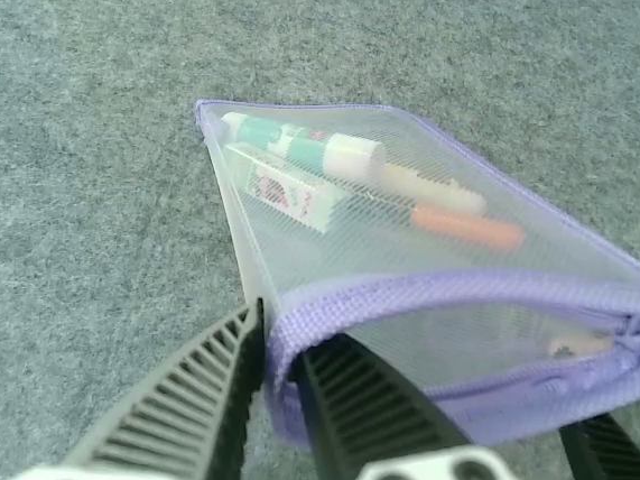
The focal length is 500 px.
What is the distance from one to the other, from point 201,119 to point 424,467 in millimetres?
252

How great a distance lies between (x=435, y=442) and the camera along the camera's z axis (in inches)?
3.26

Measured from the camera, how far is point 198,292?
0.887ft

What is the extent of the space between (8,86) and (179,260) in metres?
0.14

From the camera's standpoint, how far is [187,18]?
30.2 centimetres

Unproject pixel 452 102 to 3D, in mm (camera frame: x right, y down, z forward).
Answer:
(84, -87, 323)

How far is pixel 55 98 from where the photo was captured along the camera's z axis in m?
0.28

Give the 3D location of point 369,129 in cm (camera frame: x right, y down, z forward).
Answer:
(2.9, -6.5, 29.6)

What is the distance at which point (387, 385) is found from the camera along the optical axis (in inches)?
3.91

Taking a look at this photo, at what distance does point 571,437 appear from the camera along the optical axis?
0.16 metres

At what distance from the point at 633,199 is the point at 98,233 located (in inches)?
12.88

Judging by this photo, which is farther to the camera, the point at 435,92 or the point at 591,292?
the point at 435,92

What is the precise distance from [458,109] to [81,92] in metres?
0.23

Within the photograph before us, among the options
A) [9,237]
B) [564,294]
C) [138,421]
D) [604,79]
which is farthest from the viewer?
[604,79]

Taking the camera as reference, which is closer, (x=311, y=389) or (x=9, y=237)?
(x=311, y=389)

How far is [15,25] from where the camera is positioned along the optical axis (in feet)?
0.93

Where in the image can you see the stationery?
(353, 169)

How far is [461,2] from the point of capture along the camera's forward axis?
34.1 centimetres
